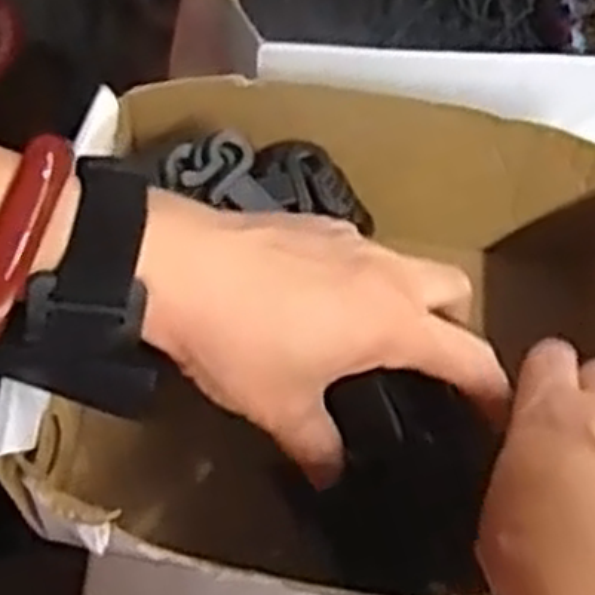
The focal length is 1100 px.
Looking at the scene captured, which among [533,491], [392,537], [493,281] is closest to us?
[533,491]

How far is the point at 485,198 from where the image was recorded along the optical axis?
1.647 feet

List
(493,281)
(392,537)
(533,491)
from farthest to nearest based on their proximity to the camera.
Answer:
(493,281), (392,537), (533,491)

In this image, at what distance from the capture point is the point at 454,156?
1.597ft

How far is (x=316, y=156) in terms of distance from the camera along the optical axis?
48.4cm

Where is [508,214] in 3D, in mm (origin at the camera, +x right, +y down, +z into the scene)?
(96, -38, 507)

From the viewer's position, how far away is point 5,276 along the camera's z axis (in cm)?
32.1

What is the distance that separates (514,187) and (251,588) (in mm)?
205

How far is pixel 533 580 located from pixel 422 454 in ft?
0.562

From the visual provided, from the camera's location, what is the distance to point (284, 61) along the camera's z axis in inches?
18.80

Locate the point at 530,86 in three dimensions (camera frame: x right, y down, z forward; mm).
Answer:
(103, -93, 489)

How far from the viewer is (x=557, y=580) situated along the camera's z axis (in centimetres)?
29.6

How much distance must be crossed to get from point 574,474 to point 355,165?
21.7 cm

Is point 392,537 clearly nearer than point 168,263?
No

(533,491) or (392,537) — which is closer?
(533,491)

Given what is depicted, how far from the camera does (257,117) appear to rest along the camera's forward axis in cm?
47.9

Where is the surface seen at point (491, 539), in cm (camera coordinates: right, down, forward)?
(5.5, 6.8, 32.3)

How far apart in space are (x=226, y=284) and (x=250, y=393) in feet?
0.126

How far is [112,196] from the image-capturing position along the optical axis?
33.3 cm

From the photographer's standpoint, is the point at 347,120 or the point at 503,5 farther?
the point at 503,5

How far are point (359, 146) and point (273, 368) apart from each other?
0.173 meters

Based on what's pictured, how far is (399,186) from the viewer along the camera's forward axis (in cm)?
50.6

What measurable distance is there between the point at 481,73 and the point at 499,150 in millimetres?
36
